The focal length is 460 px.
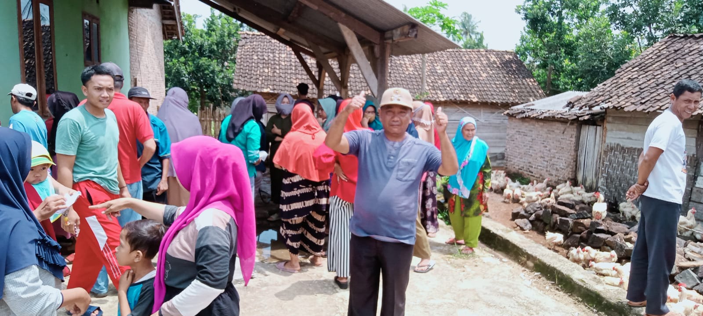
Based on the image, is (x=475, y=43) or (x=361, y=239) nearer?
(x=361, y=239)

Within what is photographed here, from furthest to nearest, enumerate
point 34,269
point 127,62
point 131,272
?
point 127,62 > point 131,272 > point 34,269

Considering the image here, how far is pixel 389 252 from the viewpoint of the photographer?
270 centimetres

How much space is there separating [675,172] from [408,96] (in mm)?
2260

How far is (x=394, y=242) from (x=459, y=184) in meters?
2.66

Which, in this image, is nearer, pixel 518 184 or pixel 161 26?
pixel 518 184

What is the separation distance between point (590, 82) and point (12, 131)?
59.0 feet

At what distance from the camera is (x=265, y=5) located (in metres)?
7.41

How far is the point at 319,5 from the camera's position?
17.6 feet

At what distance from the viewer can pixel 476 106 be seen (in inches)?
706

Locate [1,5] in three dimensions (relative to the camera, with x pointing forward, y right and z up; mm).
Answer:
(4512, -3412, 1487)

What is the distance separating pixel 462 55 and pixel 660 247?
17.5 metres

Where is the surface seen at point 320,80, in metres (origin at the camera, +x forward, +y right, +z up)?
(9.98, -0.66, 1.66)

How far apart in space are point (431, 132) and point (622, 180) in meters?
6.75

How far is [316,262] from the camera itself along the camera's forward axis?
466cm

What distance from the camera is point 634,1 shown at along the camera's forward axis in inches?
664

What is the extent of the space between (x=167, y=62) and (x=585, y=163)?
16659mm

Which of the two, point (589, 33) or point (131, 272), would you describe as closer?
point (131, 272)

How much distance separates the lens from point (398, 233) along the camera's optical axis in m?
2.68

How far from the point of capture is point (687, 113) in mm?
3469

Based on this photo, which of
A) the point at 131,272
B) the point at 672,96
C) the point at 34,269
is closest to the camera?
the point at 34,269

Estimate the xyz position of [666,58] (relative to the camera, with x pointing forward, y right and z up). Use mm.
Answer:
(9617, 6544, 2066)

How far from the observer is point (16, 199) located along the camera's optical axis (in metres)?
1.85
